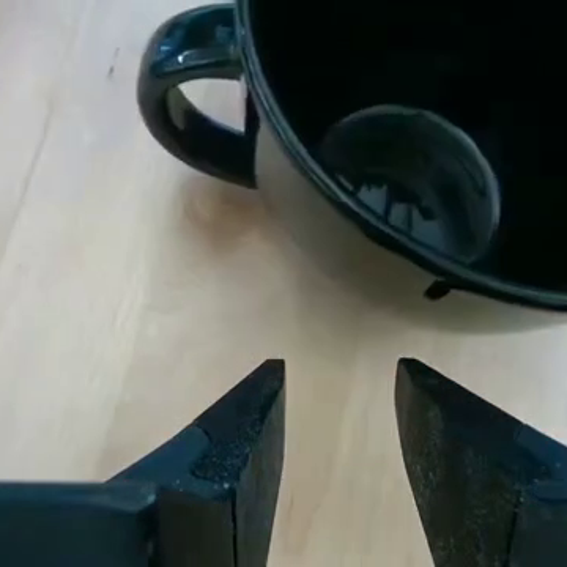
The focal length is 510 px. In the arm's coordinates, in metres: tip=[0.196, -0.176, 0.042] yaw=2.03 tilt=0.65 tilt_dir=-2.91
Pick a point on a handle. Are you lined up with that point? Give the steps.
Handle: at (189, 54)
Spot straight below the gripper: (296, 396)
Gap right in the image ≈ -0.035 m
Gap up in the image ≈ 0.070 m
Image right, in the arm's axes = (cos(yaw), sin(yaw)) = (cos(2.03), sin(2.03)) = (-0.443, 0.896)
Image up, in the arm's axes = (-sin(yaw), cos(yaw)) = (-0.896, -0.443)
Move = gap right * image right + gap up * image up = -0.035 * (-0.443, 0.896) + 0.070 * (-0.896, -0.443) = (-0.047, -0.062) m
Target = tip + move = (0.196, -0.176) + (-0.047, -0.062) = (0.149, -0.238) m
Distance to move = sqrt((-0.047)^2 + (-0.062)^2) = 0.078 m
Lined up (within 0.02 m)? 0.078 >= 0.02, so no
